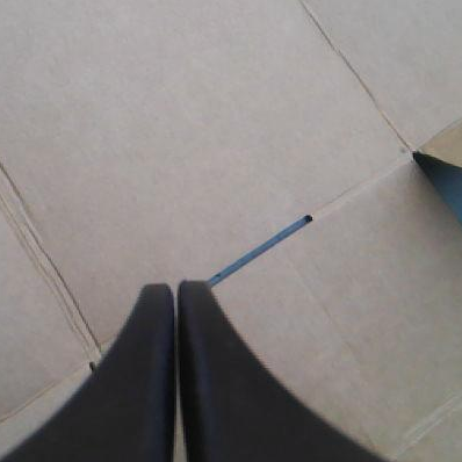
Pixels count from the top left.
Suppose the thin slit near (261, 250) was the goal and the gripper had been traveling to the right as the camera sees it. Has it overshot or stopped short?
stopped short
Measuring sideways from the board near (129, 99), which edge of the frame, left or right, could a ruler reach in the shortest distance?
left
